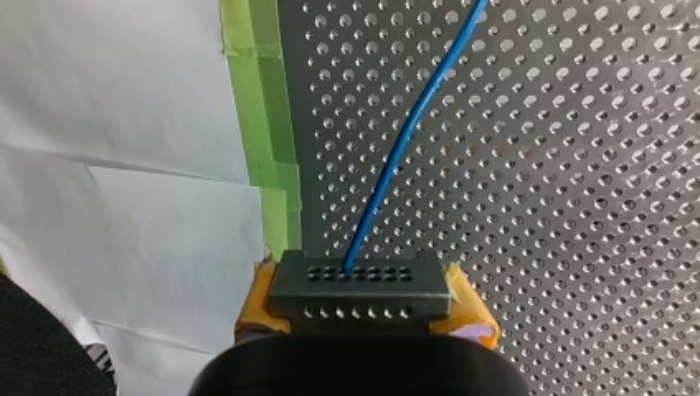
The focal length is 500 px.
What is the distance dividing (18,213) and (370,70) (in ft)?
1.520

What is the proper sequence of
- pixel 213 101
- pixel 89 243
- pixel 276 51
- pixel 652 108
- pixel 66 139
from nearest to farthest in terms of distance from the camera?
pixel 652 108, pixel 276 51, pixel 213 101, pixel 66 139, pixel 89 243

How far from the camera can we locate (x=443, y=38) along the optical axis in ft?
1.207

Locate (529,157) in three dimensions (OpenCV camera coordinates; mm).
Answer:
(139, -43, 391)

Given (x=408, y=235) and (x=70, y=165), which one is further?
(x=70, y=165)

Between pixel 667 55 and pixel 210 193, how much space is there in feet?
1.297

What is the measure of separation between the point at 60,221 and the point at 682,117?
615 millimetres

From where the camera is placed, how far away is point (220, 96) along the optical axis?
43.7 cm

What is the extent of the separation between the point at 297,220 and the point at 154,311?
0.857 feet

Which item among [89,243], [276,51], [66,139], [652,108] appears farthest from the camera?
[89,243]

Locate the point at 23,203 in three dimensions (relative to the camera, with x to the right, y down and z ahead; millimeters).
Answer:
(-378, -9, 574)

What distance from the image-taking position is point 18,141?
1.759 ft

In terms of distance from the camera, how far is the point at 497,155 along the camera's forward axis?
0.398m

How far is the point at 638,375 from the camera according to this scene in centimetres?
45.6

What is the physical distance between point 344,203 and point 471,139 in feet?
0.418

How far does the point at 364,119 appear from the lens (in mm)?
412

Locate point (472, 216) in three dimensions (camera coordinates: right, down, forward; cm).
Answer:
(10.4, 0.4, 42.9)

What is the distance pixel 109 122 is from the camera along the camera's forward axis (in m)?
0.489

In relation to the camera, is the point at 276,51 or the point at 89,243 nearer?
the point at 276,51

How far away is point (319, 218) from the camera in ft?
1.536

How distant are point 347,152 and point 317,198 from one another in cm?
5.6

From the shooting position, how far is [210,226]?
1.682 ft
